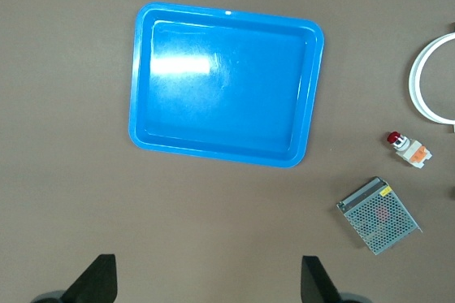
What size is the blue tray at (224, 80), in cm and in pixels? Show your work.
Real size ≈ 33.1 cm
Edge pixels: (132, 72), (314, 96)
Size in pixels = sqrt((314 - 132)^2 + (96 - 72)^2) = 184 px
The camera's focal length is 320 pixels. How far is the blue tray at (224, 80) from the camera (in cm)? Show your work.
Depth = focal length * real size / size in pixels = 320 * 33.1 / 184 = 57.6 cm
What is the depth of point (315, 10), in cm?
56.3
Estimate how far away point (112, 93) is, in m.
0.60
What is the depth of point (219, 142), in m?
0.61
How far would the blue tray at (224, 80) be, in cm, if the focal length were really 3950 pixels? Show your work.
Depth = focal length * real size / size in pixels = 3950 * 33.1 / 184 = 710.6 cm
